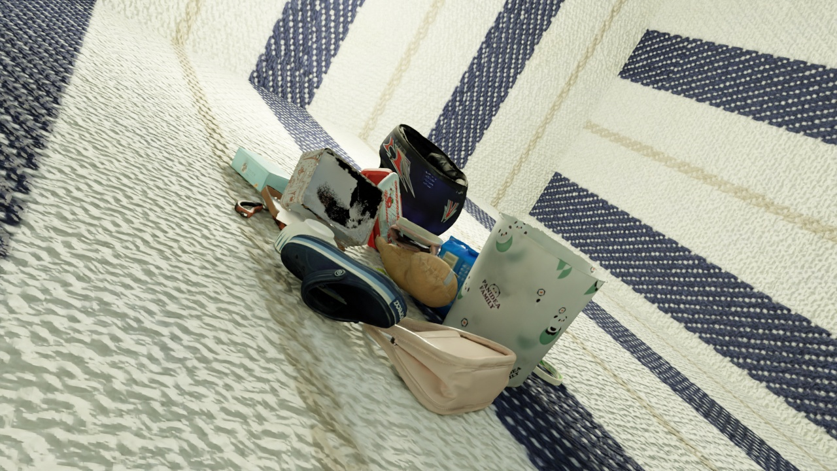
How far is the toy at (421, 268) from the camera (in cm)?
115.8
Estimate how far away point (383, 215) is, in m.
1.257
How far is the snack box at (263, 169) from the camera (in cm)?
133.4
